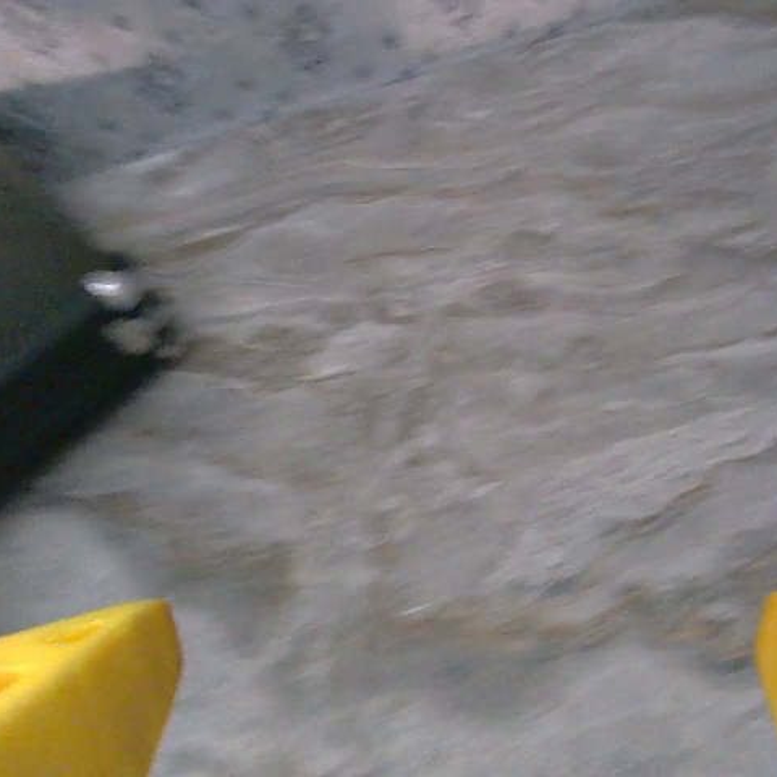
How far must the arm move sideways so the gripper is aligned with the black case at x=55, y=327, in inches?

Left 8 inches.

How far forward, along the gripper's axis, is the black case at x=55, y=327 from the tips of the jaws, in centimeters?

22 centimeters.

